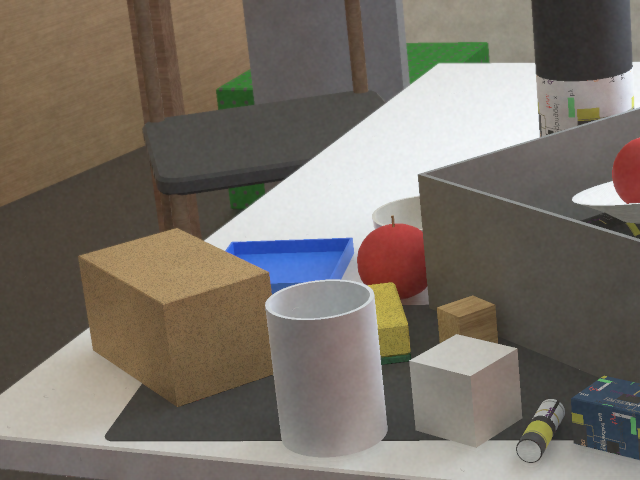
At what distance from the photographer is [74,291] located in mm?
3569

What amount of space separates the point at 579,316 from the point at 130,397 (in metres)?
0.35

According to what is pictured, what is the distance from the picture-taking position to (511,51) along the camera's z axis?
460.6 cm

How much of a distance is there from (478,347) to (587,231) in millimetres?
120

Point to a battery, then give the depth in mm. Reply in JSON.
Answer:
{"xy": [540, 431], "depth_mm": 1134}

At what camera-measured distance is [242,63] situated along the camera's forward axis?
497.3 cm

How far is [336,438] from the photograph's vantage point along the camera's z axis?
116.4 centimetres

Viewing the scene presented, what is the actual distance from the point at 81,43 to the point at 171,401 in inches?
127.27

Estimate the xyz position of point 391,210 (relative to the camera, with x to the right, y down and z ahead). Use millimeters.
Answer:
(67, -28, 1562)

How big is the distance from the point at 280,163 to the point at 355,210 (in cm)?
98.9

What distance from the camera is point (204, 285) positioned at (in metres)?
1.28

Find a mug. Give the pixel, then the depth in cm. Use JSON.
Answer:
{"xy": [327, 367], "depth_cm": 114.6}

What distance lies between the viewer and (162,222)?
11.075ft

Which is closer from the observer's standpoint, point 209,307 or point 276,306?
point 276,306

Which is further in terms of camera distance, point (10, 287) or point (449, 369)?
point (10, 287)

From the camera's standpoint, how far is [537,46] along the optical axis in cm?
150.1

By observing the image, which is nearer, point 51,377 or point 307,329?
point 307,329

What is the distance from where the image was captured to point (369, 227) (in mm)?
1642

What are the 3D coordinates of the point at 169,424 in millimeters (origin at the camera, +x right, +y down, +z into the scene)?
(-113, 139, 1249)
